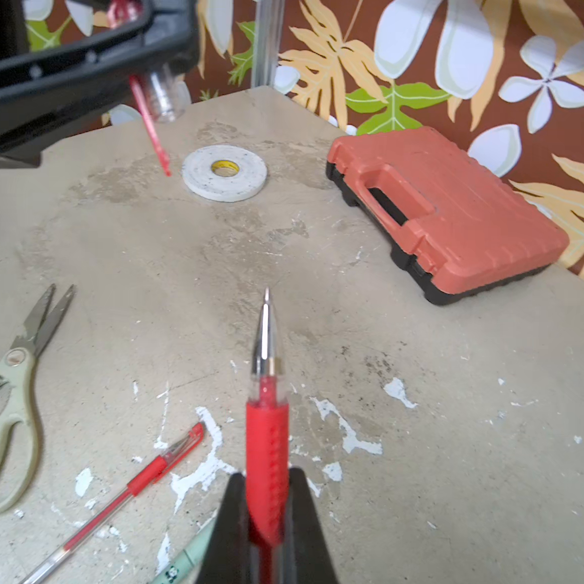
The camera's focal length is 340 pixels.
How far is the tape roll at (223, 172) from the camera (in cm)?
48.4
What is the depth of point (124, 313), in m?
0.343
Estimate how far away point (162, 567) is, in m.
0.226
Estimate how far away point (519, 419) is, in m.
0.313
